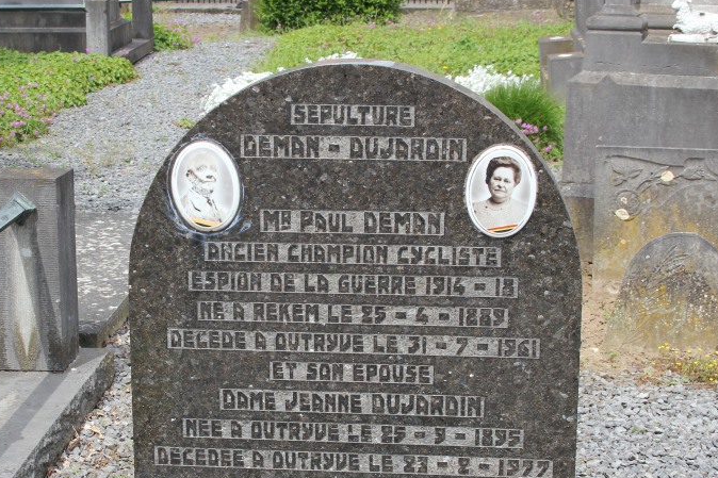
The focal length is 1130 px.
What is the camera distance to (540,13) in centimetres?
1618

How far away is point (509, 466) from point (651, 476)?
941 millimetres

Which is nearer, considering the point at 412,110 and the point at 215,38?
the point at 412,110

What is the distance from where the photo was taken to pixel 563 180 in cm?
686

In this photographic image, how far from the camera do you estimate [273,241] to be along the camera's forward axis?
3219mm

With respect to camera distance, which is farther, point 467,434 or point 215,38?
point 215,38

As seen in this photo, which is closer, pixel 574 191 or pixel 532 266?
pixel 532 266

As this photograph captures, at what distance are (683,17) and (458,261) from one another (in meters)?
4.02

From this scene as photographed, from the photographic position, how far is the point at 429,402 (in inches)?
128

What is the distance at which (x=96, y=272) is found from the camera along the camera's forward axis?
223 inches

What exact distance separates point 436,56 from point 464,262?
9031 millimetres

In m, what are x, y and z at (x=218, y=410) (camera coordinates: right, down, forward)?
(-0.41, 0.50, 3.30)

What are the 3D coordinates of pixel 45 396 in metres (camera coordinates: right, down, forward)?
(-1.15, 0.58, 4.08)

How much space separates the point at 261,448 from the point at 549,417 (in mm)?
839

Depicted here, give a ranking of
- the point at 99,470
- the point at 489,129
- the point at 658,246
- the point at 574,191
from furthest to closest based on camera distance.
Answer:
the point at 574,191
the point at 658,246
the point at 99,470
the point at 489,129

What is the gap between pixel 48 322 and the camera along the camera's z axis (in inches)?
166

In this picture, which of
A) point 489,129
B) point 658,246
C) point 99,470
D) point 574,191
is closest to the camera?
point 489,129

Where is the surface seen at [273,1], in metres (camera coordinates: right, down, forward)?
(-1.22, -3.37, 16.15)

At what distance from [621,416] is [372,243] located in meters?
1.81

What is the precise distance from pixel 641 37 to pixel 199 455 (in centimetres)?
443

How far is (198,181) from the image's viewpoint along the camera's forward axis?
3.19 m

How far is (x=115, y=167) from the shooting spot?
29.1ft

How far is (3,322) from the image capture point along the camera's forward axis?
166 inches
